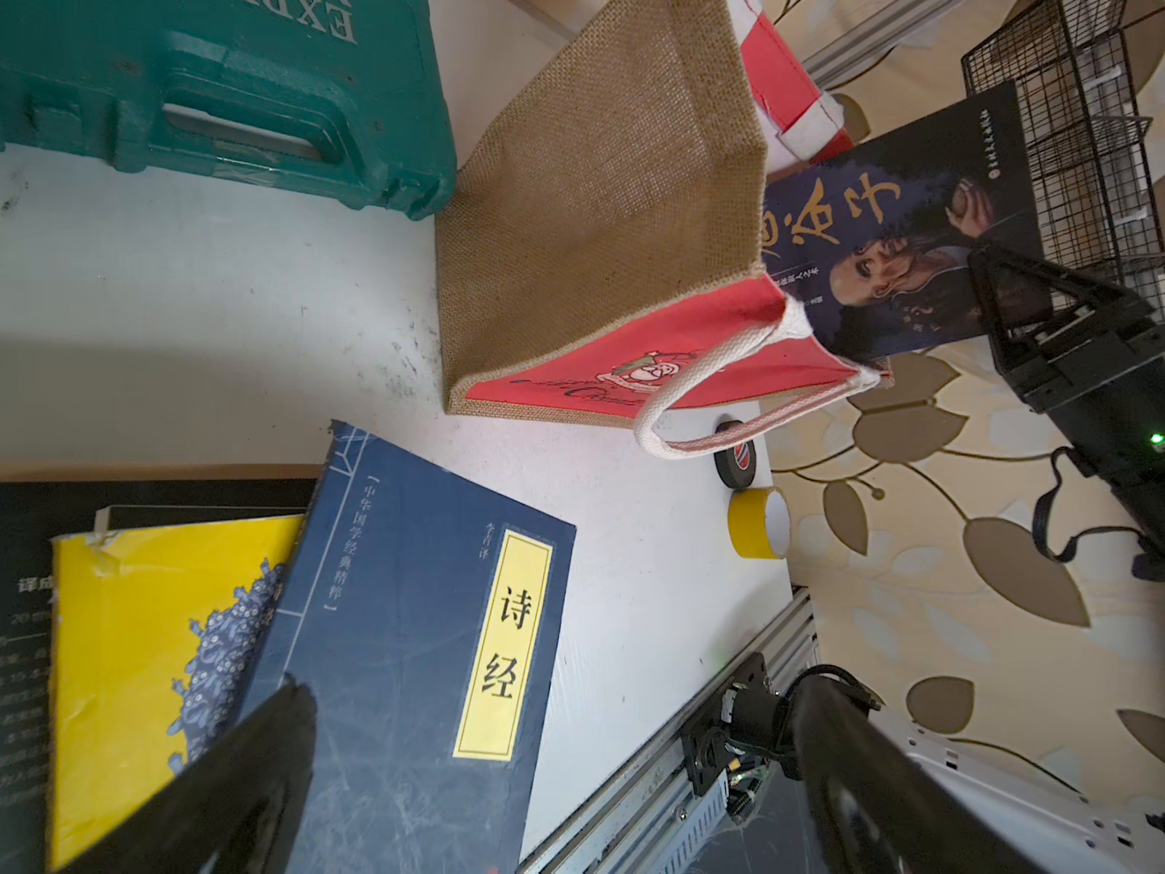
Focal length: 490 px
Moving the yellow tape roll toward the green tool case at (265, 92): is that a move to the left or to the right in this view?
left
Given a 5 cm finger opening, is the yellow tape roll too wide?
yes
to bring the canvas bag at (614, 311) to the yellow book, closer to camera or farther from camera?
closer
